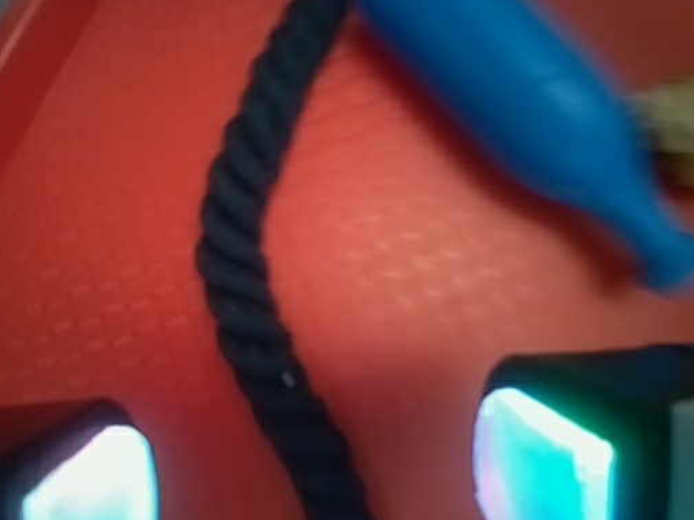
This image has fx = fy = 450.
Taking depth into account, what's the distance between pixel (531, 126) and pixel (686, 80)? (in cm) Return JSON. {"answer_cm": 4.5}
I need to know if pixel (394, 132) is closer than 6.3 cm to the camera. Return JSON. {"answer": false}
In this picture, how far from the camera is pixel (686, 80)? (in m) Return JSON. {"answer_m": 0.111}
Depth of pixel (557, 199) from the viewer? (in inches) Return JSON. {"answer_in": 4.5}
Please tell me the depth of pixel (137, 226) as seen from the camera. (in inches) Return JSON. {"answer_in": 4.8}
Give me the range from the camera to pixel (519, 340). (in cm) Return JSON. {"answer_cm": 12.1}
